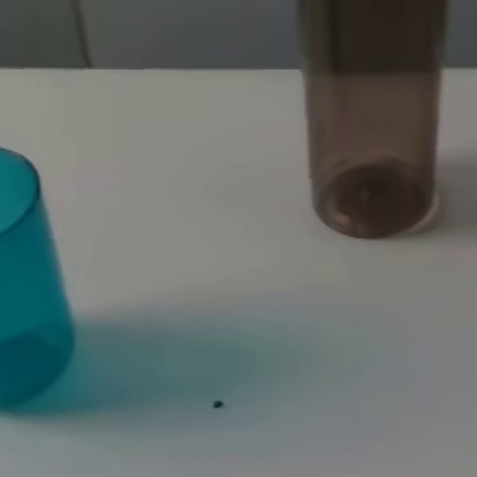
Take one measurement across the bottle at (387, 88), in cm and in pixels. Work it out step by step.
Physical size ≈ 6.2 cm
Edges: (307, 88), (440, 88)
Apparent size = 440 − 307 = 133 px
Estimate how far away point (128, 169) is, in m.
0.629
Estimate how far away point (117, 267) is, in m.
0.575
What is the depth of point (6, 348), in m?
0.502
